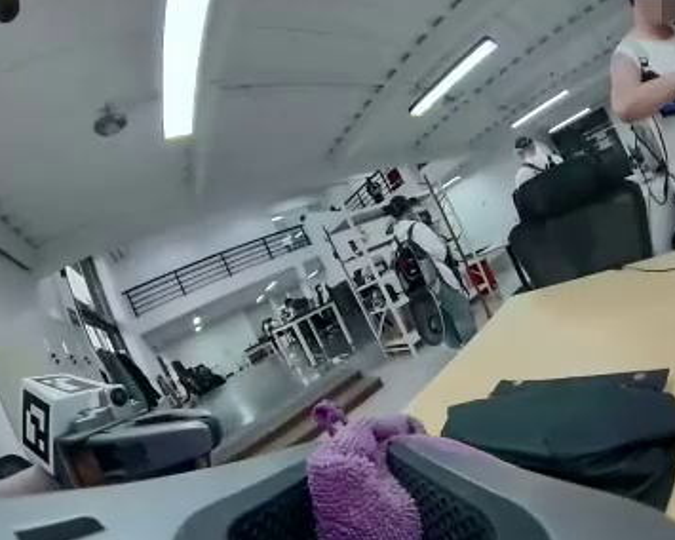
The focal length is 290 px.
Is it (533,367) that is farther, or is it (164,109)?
(164,109)

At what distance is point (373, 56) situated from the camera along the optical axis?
7.783 ft

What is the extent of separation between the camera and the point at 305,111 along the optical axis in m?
2.767

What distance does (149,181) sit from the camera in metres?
2.538

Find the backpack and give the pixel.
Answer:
[578, 421]

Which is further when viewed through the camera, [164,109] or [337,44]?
[337,44]

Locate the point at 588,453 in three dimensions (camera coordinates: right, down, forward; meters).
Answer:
(0.241, 0.174, 0.181)

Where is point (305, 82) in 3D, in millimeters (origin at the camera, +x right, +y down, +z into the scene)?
(-316, -1677, 2390)

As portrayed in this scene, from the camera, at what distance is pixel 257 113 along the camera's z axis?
247.8cm

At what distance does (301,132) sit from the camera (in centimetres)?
308.4

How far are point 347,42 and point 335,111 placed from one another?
893 mm

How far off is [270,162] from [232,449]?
123.27 inches

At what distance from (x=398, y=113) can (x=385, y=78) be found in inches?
26.99

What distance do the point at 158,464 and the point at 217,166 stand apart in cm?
321.7

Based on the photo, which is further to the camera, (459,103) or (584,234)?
(459,103)

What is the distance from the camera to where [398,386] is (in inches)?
101.88

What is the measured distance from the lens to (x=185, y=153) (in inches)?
97.82

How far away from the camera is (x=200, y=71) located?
56.55 inches
